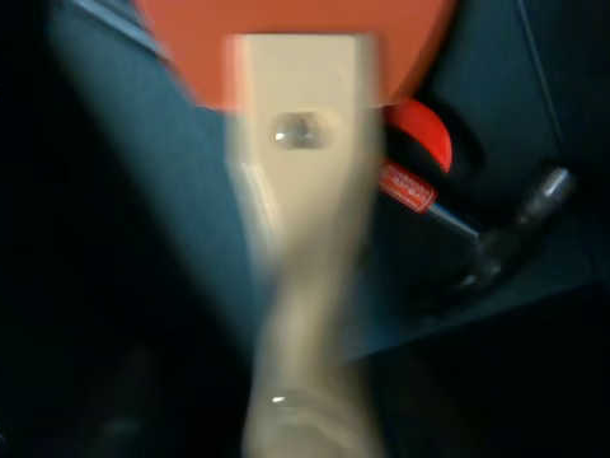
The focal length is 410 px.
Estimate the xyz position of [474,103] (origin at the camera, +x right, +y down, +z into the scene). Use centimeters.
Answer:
(5.7, -4.2, 14.2)

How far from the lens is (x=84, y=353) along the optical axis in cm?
14.7

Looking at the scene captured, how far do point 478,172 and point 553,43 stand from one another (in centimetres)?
4.4

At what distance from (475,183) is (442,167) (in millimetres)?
17

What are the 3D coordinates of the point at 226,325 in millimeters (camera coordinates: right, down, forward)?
(-35, 43, 182)

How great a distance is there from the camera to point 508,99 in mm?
141

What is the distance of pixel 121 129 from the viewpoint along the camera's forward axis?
15.2cm

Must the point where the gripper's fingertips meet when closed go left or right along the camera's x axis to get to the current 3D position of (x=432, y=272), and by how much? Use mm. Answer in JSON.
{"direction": "right", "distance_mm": 57}

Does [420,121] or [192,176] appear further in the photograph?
[192,176]

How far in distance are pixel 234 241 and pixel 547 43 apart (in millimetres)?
126

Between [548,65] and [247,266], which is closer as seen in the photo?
[548,65]

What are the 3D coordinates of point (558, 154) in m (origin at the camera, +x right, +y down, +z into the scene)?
(0.086, -0.025, 0.146)

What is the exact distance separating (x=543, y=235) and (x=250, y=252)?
0.359 ft

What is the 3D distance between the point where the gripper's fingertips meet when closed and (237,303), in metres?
0.086

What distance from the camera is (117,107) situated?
14.8 centimetres

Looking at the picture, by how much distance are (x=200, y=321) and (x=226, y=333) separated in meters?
0.013

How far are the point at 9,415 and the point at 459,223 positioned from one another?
0.525 ft

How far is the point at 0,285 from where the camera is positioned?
124 mm

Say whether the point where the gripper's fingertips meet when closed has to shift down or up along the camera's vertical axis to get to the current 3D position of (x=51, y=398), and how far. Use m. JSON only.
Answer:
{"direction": "down", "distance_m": 0.021}

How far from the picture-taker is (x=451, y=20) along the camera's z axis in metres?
0.133

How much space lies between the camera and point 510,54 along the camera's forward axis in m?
0.136

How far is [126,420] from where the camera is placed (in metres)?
0.083

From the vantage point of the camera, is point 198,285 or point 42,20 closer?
point 42,20

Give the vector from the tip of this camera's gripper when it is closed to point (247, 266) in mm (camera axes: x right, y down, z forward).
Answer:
(-17, -19, 77)

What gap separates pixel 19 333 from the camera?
0.410 ft
